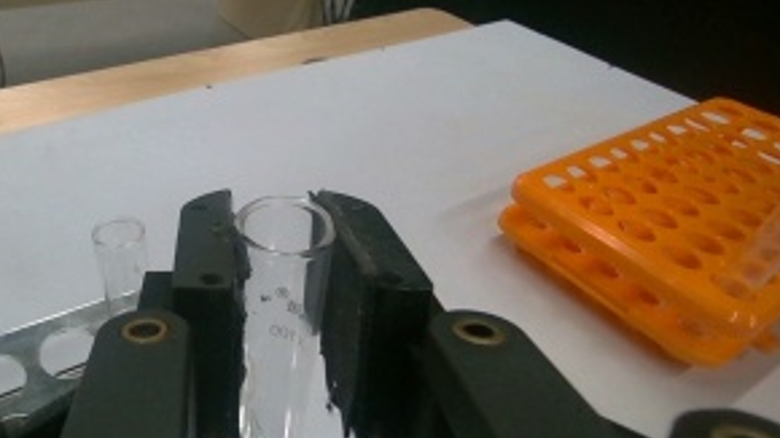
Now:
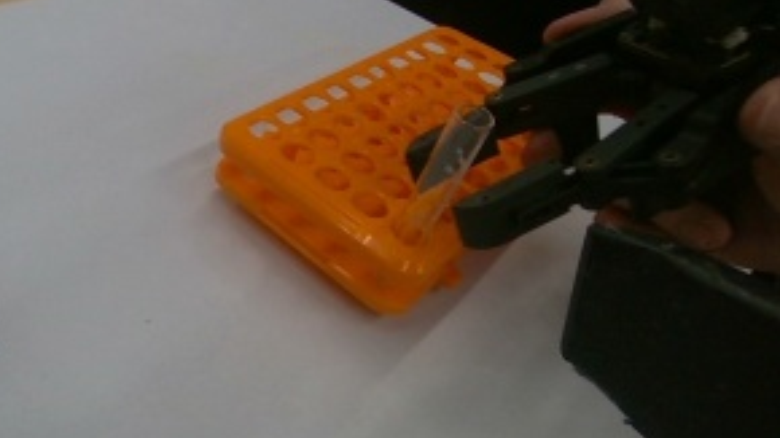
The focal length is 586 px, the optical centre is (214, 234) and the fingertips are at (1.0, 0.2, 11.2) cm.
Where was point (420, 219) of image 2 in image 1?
[743, 275]
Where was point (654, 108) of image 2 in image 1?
out of view
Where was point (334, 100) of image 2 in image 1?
[618, 161]
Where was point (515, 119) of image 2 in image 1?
out of view
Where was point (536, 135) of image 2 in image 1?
out of view
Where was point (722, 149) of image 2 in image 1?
out of view
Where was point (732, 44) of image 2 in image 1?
out of view
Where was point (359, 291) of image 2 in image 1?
[666, 341]
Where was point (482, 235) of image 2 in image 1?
out of view
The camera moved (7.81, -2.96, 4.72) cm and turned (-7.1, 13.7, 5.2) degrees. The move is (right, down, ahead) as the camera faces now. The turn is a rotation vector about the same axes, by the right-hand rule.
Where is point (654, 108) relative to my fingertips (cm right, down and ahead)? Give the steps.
Same point in image 1: out of view, so can't triangulate
Estimated depth ≈ 21.0 cm
Right of the camera ≈ 16.0 cm
Down from the camera ≈ -4.6 cm
Offset = (right, down, depth) - fingertips = (16.0, -4.6, 21.0) - (1.0, 0.2, 11.2) = (15.0, -4.8, 9.8) cm
Would closing now pinch that exact spot? no
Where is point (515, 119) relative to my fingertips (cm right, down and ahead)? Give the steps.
Same point in image 1: out of view, so can't triangulate
Estimated depth ≈ 24.8 cm
Right of the camera = (x - centre x) · depth / focal length = (515 - 214) · 24.8 / 586 = 12.7 cm
Down from the camera = (y - centre y) · depth / focal length = (119 - 234) · 24.8 / 586 = -4.9 cm
Offset = (right, down, depth) - fingertips = (12.7, -4.9, 24.8) - (1.0, 0.2, 11.2) = (11.7, -5.1, 13.6) cm
Would closing now pinch that exact spot? no
